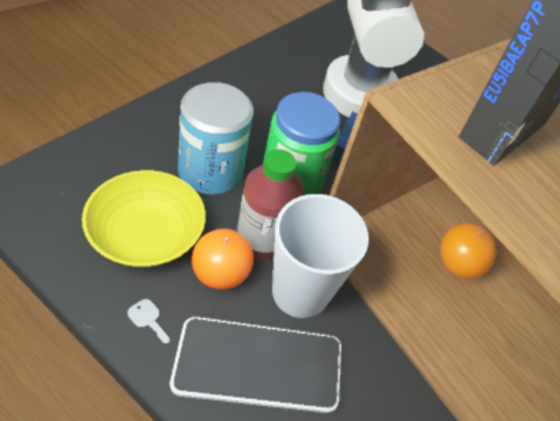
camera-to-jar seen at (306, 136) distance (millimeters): 616
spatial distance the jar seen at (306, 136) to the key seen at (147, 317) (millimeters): 232
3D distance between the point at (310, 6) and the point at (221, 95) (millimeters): 1458
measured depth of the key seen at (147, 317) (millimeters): 612
